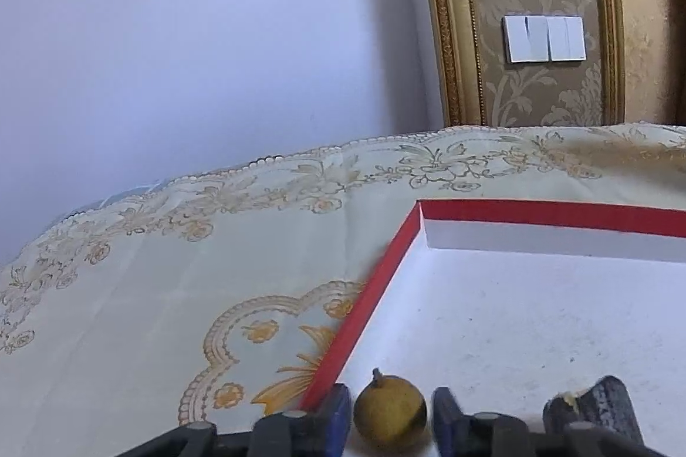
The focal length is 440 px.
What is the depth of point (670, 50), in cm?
75.3
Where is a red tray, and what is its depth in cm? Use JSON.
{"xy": [628, 213], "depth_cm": 23.4}
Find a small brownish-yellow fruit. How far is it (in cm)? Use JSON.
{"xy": [391, 413], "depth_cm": 15.4}
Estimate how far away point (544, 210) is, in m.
0.25
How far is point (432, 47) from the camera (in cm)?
66.4
